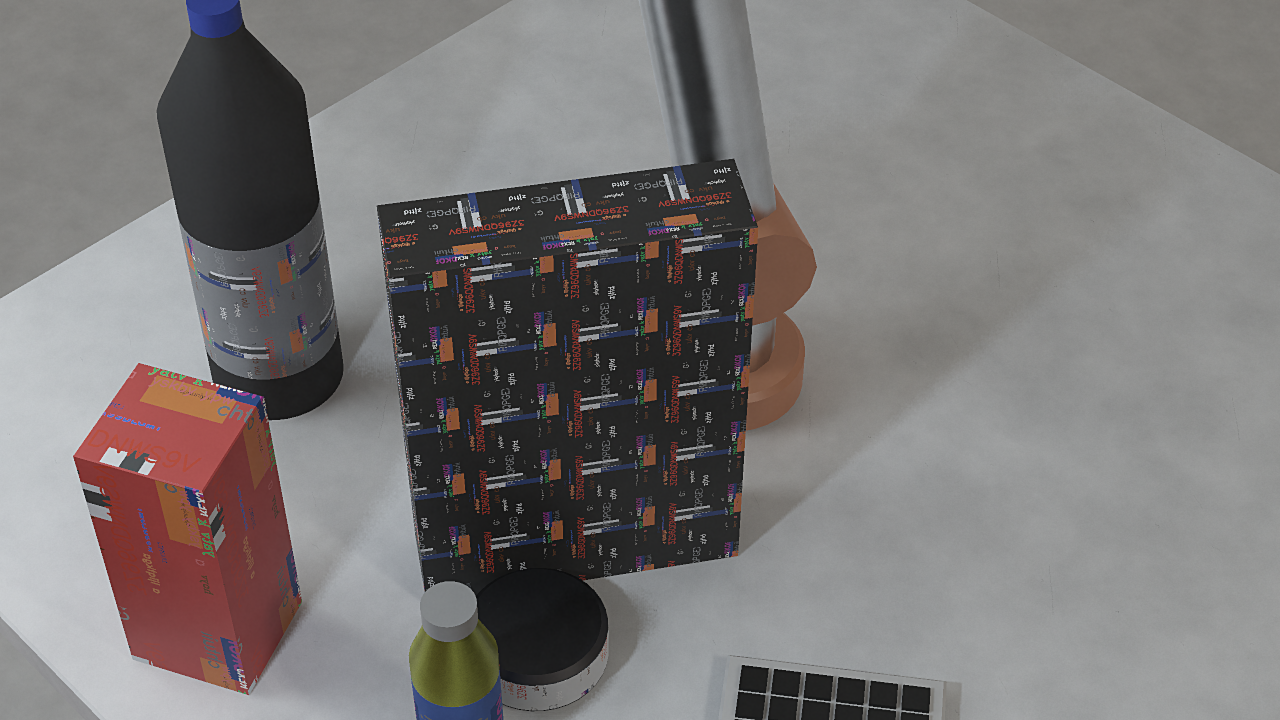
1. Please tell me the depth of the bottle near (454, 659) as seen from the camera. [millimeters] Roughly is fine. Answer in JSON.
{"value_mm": 1117}
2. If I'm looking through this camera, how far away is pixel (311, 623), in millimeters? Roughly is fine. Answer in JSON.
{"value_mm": 1283}
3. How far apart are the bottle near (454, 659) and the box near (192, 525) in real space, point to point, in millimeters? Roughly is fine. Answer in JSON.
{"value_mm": 160}
